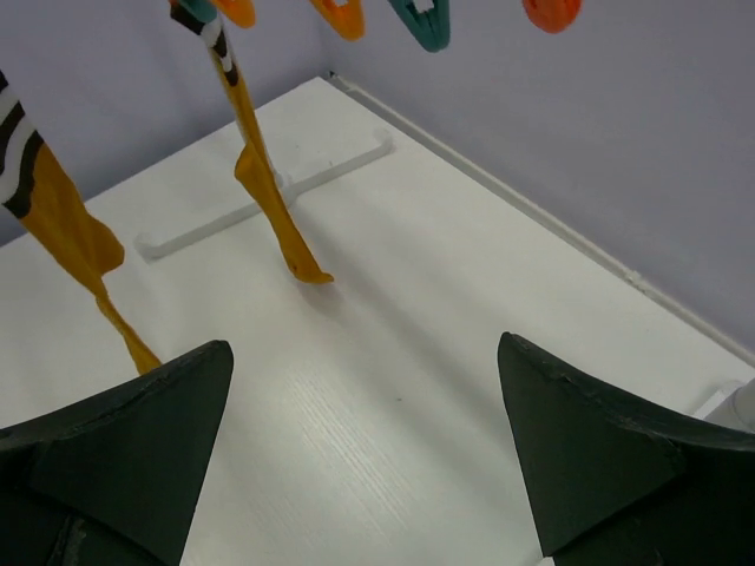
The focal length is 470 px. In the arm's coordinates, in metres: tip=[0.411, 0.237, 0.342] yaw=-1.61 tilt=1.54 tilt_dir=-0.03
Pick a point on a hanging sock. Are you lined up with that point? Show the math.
Hanging sock: pixel (267, 203)
Spot straight below the gripper: (390, 533)
Offset right in the image ≈ -0.108 m
Offset up in the image ≈ 0.255 m
Image right, in the arm's axes = (cos(yaw), sin(yaw)) = (cos(-1.61), sin(-1.61)) = (-0.039, -0.999)
Image up, in the arm's axes = (-sin(yaw), cos(yaw)) = (0.999, -0.039)
Move = offset right × image right + offset up × image up = -0.108 × (-0.039, -0.999) + 0.255 × (0.999, -0.039) = (0.259, 0.098) m
Target = tip + move = (0.411, 0.237) + (0.259, 0.098) = (0.670, 0.335) m
Distance to move = √(0.259² + 0.098²) = 0.277 m
Lined up (within 0.02 m)? 0.277 ≥ 0.02, so no
